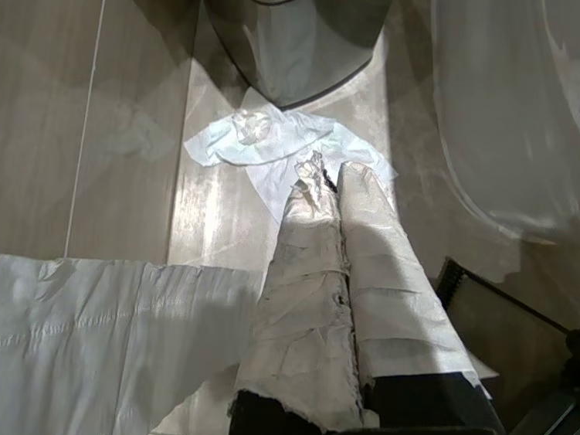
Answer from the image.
The distance from the camera to the spot at pixel [66, 326] is 0.164 m.
Of the two, the spot at pixel [50, 100] and the spot at pixel [503, 172], the farther is the spot at pixel [503, 172].
The image puts the spot at pixel [486, 150] at a depth of 0.581 m.
The direct distance between the spot at pixel [66, 326] and the spot at pixel [229, 193] works out to 0.496 m.
The spot at pixel [229, 193] sits 0.656 m from the camera.
A straight line from the spot at pixel [276, 93] to the spot at pixel [503, 172] would be 0.281 m long.
The actual distance between the spot at pixel [486, 150] and the spot at pixel [50, 100] is close to 0.460 m.
Looking through the camera, the spot at pixel [276, 93] is about 0.610 m away.
